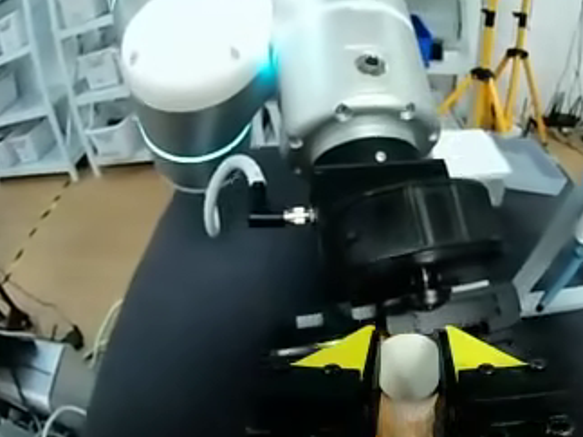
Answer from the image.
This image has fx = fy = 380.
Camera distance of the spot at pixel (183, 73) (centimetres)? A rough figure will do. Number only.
21
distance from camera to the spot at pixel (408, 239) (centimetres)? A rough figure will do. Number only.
12
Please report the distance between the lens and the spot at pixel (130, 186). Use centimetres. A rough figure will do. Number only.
220
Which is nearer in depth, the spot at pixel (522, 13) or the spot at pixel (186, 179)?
spot at pixel (186, 179)
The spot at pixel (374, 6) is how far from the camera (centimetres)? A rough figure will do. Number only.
20
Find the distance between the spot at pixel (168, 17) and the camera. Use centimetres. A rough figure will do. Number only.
21
